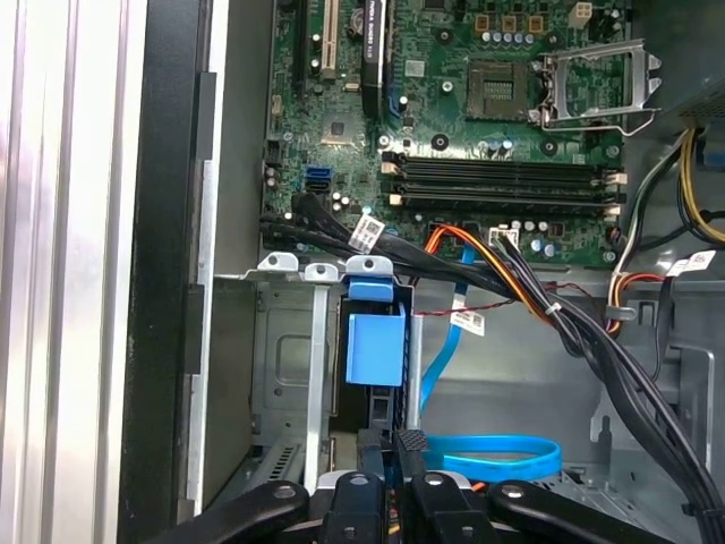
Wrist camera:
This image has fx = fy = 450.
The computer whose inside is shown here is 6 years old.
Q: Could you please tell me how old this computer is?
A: The computer is 6 years old.
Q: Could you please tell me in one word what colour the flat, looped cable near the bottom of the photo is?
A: Blue
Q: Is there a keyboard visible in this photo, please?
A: No, there is no keyboard visible.
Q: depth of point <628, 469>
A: about 287 millimetres
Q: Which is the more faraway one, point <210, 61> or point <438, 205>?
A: point <438, 205>
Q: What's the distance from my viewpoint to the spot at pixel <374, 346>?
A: about 166 millimetres
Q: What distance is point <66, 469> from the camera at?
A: about 332 millimetres
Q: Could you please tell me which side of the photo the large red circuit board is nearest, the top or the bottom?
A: The top, but it's green, not red.
